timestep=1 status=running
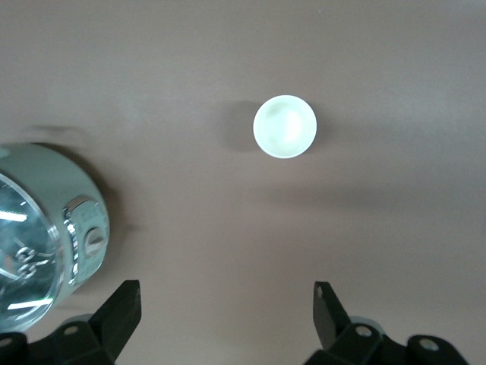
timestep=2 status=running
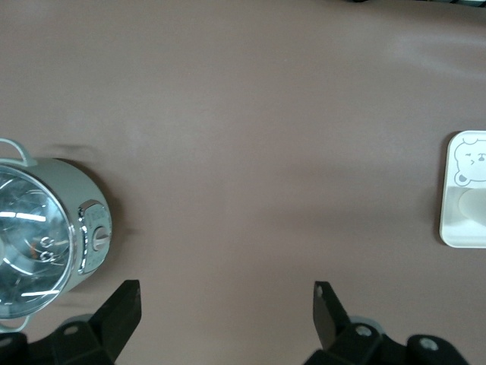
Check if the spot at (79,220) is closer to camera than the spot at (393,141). yes
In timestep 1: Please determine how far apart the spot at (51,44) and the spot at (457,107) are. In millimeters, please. 601
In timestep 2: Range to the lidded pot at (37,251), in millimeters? 503
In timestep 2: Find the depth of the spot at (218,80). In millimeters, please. 539
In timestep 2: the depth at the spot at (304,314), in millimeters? 586
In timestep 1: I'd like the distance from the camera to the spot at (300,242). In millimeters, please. 481
